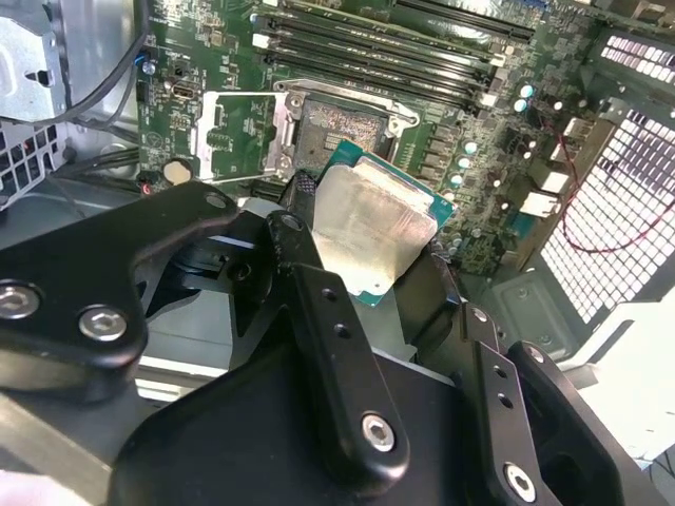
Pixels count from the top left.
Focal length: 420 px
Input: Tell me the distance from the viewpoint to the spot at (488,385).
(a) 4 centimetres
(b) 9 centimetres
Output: b
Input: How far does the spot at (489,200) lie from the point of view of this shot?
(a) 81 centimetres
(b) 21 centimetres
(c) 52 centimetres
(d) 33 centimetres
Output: d
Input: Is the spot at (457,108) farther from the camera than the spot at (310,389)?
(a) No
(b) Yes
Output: b
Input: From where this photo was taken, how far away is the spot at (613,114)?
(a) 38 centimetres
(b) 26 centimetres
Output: b
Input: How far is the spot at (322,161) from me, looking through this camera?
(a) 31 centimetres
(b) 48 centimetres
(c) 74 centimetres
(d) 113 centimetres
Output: a
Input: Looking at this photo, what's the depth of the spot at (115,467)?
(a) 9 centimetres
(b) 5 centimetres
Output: b
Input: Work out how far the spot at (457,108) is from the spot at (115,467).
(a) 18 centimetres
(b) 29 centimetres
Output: b
